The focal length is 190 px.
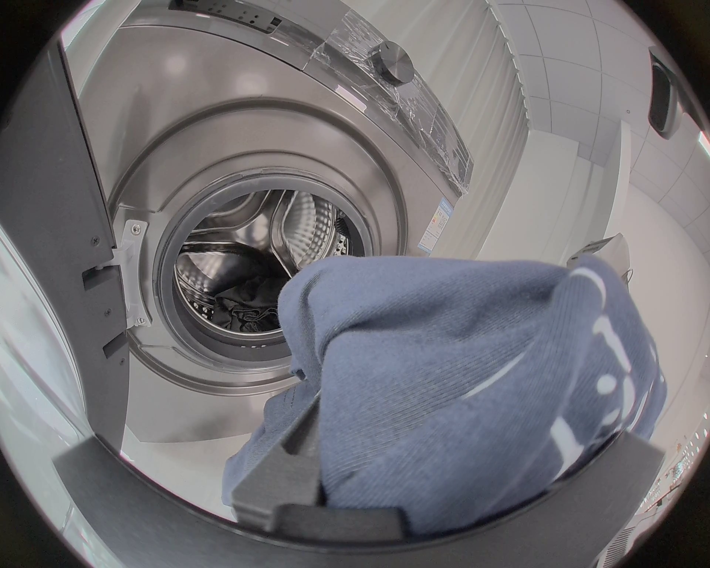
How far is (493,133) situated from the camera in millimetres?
1122

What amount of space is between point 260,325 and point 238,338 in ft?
0.297

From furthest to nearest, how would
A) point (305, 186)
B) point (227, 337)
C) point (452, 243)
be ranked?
point (452, 243) → point (227, 337) → point (305, 186)

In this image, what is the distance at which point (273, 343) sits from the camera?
351 mm

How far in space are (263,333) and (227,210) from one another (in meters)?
0.292

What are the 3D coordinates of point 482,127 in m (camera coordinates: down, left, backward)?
(-1.175, -0.961, -1.014)

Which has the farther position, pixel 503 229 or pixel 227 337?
pixel 503 229

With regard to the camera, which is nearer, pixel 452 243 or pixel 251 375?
pixel 251 375

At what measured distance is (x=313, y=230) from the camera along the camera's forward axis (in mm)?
563

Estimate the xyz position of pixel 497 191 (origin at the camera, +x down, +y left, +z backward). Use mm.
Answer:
(-1015, -1571, -1675)

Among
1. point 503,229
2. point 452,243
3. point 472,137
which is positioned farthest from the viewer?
point 503,229

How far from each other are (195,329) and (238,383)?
0.128m

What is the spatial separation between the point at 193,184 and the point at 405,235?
30.7 cm

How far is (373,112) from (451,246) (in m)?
1.705

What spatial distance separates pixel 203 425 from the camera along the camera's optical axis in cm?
28.8

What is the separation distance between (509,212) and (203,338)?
284.5 centimetres

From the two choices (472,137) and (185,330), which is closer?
(185,330)

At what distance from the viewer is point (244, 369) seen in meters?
0.284

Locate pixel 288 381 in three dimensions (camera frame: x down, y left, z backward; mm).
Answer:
(207, 139, -366)

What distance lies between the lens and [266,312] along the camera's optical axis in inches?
16.06

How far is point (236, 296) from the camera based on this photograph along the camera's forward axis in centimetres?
39.4

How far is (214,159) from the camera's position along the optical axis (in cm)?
13.4

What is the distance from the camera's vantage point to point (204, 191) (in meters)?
0.140
